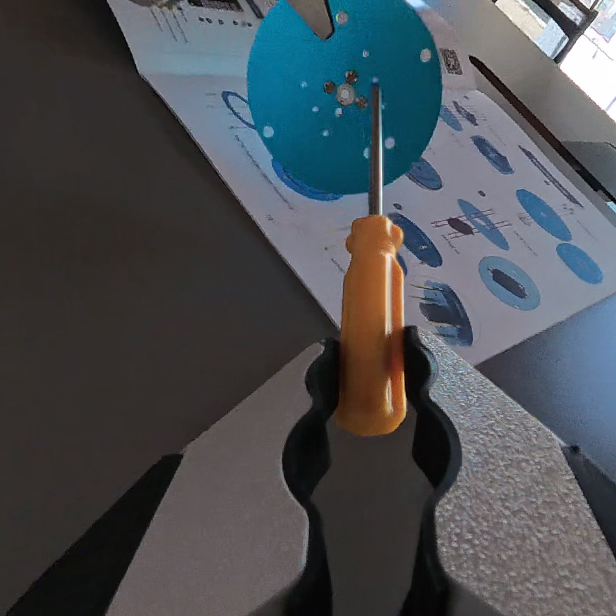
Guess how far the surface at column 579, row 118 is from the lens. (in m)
0.538 m
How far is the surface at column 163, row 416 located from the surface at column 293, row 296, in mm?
79 mm
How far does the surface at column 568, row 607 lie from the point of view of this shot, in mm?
60 mm
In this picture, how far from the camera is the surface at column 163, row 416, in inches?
7.0 in
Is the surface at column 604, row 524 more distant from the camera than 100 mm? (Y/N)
N
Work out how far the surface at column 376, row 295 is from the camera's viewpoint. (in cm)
14.7 cm
